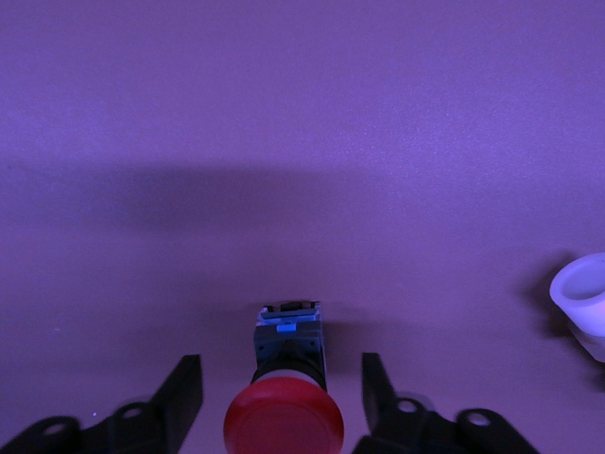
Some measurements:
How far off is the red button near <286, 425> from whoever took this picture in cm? Around 11.4 centimeters.
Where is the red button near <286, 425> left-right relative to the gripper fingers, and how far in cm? Right 0.4 centimeters.
